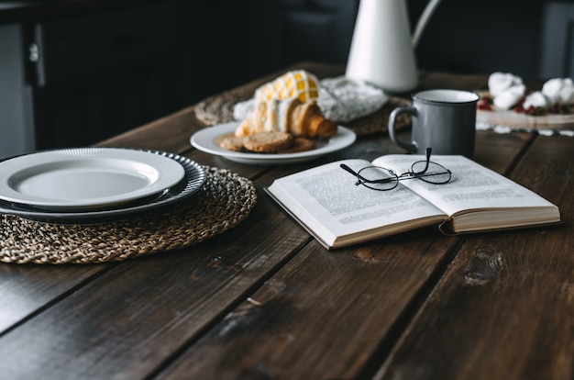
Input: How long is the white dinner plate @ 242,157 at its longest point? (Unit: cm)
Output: Approximately 18.5 cm.
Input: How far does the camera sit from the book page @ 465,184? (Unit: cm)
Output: Approximately 117.3 cm.
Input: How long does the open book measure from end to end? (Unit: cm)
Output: Approximately 28.2 cm.
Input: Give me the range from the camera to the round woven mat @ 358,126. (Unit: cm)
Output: Approximately 148.4 cm.
